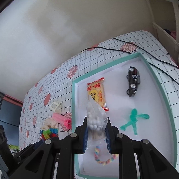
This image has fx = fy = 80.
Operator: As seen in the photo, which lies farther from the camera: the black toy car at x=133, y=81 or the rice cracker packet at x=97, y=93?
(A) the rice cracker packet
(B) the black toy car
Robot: A
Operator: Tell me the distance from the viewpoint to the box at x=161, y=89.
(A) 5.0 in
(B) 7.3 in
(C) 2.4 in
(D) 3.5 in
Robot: A
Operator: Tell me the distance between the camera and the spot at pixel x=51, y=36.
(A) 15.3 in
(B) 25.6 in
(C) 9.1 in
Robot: A
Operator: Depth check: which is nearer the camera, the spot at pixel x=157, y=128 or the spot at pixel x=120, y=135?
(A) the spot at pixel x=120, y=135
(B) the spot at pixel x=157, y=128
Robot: A
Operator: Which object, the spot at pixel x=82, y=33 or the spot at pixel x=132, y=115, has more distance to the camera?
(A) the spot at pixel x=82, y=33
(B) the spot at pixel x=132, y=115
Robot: A
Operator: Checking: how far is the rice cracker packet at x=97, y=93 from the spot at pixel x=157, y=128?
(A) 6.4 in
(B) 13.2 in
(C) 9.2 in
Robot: A
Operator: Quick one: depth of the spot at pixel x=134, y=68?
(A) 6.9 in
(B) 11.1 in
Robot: A
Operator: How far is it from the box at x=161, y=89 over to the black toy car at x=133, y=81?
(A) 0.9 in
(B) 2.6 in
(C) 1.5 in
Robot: B
